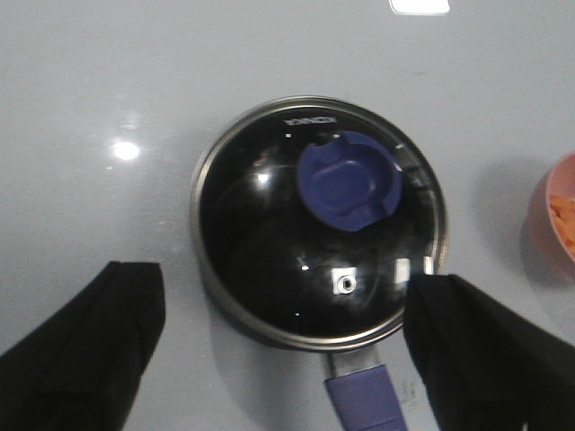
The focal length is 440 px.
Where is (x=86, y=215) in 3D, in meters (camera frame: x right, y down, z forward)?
(-0.158, 0.016, 0.348)

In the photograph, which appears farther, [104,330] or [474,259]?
[474,259]

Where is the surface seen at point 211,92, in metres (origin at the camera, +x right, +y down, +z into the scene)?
(-0.071, -0.097, 0.411)

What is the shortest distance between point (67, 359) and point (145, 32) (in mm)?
407

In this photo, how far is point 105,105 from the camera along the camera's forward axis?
1.266ft

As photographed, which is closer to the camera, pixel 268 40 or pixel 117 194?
pixel 117 194

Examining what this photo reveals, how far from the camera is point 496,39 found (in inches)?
20.21

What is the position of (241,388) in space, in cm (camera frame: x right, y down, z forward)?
(-3.4, 14.0, 32.1)

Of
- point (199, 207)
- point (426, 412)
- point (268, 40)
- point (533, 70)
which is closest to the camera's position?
point (199, 207)

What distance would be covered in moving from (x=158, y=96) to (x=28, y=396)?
36.3 centimetres

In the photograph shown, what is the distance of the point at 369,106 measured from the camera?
1.443ft

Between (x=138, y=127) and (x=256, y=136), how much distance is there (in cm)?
14.0

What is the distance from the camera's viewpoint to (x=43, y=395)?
6.7cm

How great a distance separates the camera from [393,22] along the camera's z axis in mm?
492

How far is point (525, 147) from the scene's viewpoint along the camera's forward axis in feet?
1.50

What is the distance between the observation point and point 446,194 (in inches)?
16.45

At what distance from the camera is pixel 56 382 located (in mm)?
69

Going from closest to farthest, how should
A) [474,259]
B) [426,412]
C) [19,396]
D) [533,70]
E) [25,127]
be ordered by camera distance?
[19,396] → [426,412] → [25,127] → [474,259] → [533,70]

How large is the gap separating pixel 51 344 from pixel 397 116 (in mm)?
409

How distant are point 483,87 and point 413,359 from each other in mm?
448

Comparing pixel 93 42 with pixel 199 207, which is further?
pixel 93 42

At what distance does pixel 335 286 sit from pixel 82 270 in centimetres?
19.4

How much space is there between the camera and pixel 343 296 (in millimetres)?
264
